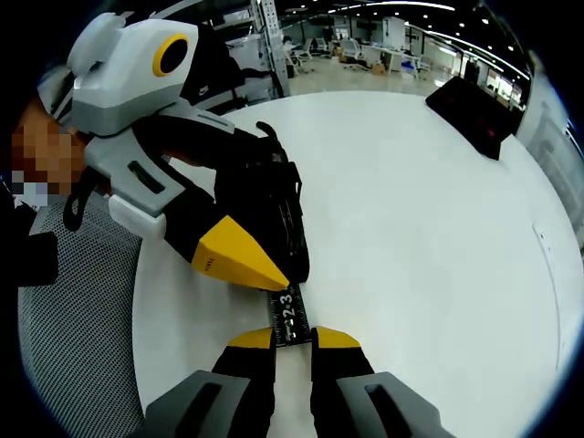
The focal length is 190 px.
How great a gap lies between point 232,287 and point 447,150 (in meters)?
0.351

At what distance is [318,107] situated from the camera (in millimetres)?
323

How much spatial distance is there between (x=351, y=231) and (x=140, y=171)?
166 mm

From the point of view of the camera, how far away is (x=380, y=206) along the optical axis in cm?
17.8

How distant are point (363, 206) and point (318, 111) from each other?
24.1cm

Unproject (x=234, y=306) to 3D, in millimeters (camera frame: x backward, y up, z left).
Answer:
(-147, -61, 50)

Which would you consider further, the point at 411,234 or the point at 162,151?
the point at 411,234

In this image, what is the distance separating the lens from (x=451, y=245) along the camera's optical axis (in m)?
0.142

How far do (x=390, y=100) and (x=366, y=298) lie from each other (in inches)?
17.07

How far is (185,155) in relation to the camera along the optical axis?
5.25 inches

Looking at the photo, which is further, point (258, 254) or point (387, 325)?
point (387, 325)

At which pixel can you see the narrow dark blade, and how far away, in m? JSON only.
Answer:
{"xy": [289, 313], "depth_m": 0.111}

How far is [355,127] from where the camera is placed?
0.264m

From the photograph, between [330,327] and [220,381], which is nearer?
[220,381]

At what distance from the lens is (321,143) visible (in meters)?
0.246

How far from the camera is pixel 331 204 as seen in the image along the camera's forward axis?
188 mm

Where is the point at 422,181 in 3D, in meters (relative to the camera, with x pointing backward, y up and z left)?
(-0.188, 0.062, -0.153)

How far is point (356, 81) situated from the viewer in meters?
2.161
